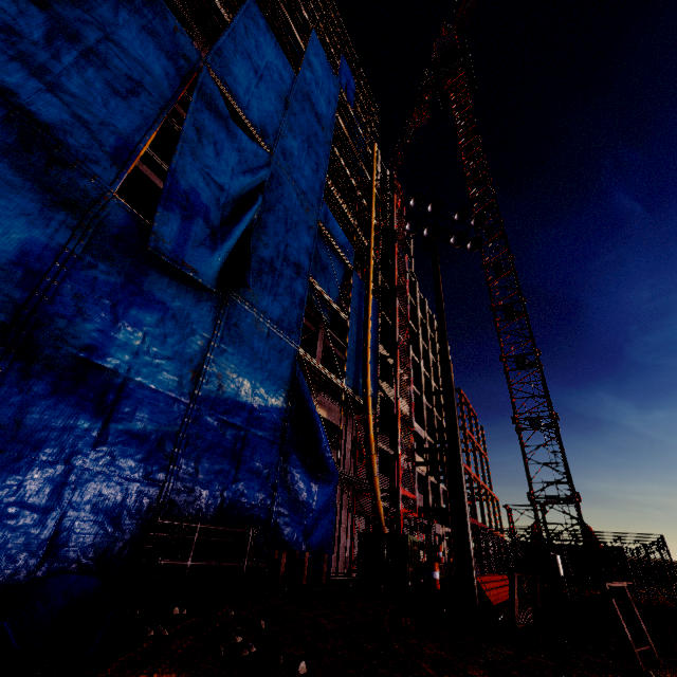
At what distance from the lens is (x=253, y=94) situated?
15008mm

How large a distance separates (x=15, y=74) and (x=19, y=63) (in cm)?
33

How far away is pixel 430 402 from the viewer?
39344mm

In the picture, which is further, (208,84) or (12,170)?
(208,84)

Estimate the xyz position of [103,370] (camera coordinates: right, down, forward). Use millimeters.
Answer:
(-5076, 696, 7301)

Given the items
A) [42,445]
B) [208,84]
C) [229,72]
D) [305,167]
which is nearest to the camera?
[42,445]

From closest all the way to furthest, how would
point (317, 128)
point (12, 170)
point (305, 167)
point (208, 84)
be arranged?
point (12, 170)
point (208, 84)
point (305, 167)
point (317, 128)

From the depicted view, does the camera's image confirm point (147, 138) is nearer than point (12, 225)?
No

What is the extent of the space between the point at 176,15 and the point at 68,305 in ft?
62.7

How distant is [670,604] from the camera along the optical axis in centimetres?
1466

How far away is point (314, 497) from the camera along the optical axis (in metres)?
12.5

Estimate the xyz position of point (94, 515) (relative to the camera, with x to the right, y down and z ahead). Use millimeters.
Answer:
(-4775, 3470, 6629)

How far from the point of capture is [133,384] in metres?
7.82

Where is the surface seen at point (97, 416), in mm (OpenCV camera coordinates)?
(-5002, 1616, 7035)

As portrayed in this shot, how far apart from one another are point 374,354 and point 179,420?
1430cm

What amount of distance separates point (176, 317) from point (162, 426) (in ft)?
9.42

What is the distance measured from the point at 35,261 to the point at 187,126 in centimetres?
661

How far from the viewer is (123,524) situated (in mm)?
7027

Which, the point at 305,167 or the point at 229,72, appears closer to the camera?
the point at 229,72

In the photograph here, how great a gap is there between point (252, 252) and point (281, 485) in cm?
835

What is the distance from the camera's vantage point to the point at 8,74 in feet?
22.6

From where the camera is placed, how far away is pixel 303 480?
1220 cm

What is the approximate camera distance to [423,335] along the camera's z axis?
47.8m
